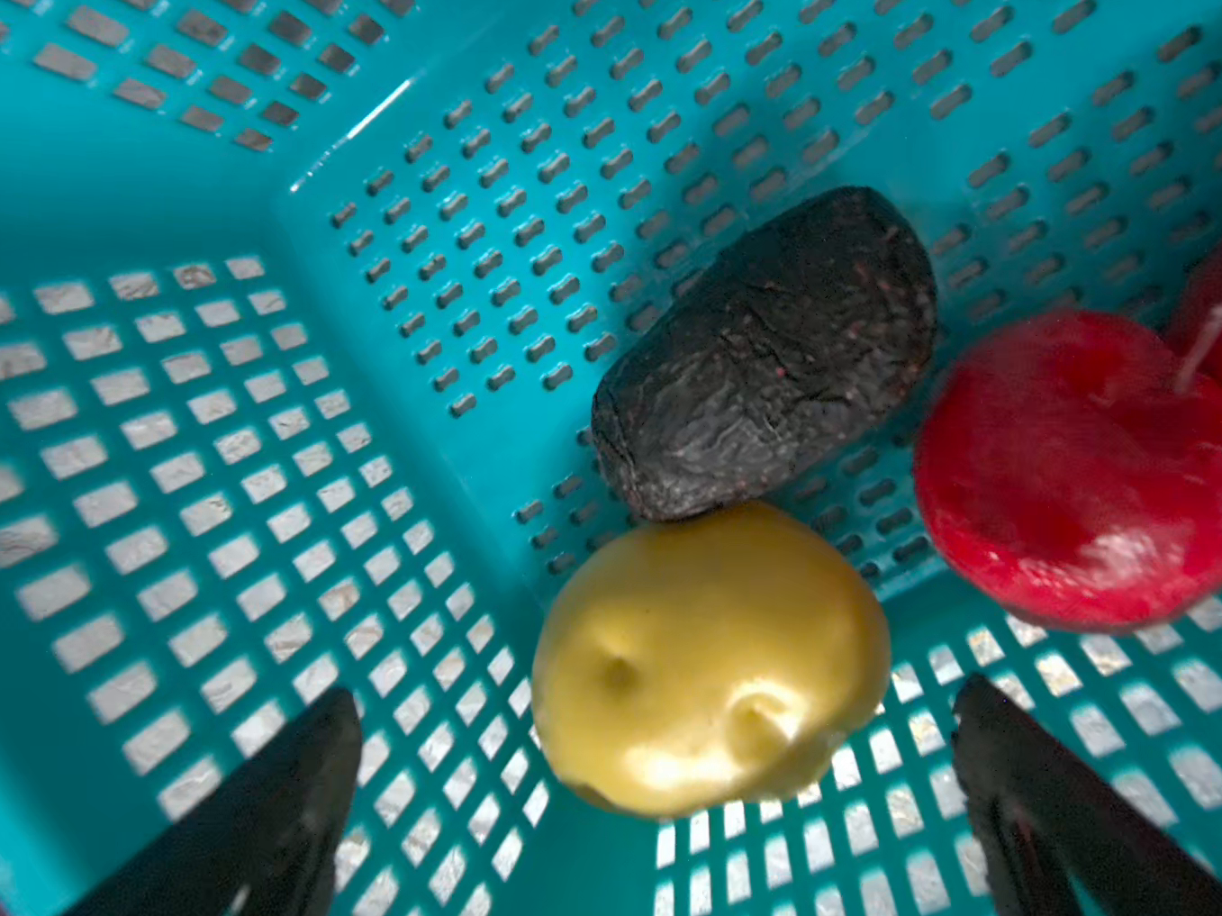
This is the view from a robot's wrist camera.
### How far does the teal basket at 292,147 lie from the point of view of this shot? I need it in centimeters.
Somewhere near 16.5 cm.

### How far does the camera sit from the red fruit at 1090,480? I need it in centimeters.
Roughly 10.5 cm from the viewpoint.

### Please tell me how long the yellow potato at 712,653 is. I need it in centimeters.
Probably 8.3 cm.

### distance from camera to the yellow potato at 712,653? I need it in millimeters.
It's 126 mm away.

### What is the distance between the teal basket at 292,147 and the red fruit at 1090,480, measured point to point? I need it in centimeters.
The distance is about 20.1 cm.

